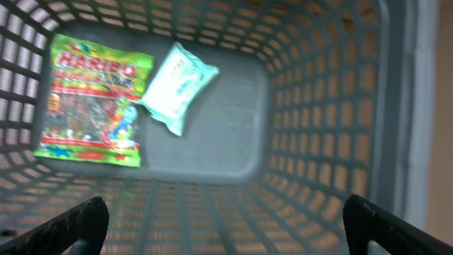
- What is the projected distance from the fingertips to the teal pack seen at (185, 75) along the approach direction?
- 11.3 in
- How far should the hand move laterally to line up with the Haribo bag seen at (100, 74)?
- 7.3 in left
- What's the range from the camera to the Haribo bag seen at (100, 74)?
- 13.1 in
- Is the pointing axis of your fingers within 1 in of the teal pack seen at (185, 75)?
- No
